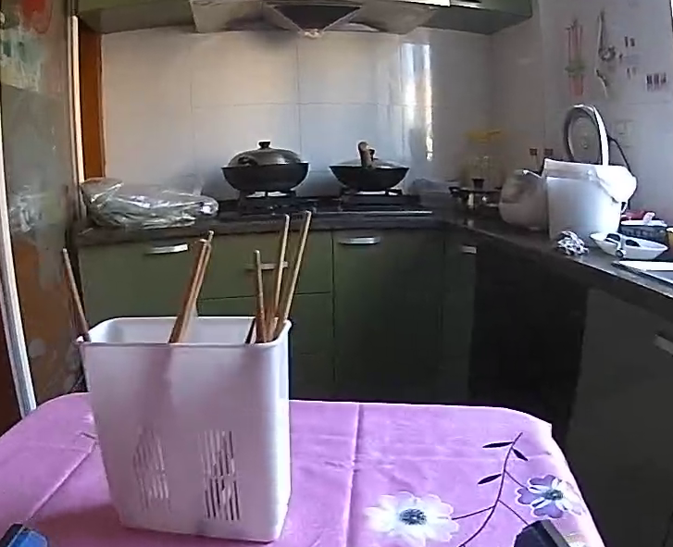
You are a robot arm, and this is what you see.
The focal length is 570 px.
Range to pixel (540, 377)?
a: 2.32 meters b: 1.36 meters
b
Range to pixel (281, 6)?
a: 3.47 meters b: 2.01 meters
b
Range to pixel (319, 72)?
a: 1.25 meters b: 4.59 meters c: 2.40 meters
c
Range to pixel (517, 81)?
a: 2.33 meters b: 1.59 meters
a
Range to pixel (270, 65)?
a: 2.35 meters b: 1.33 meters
a
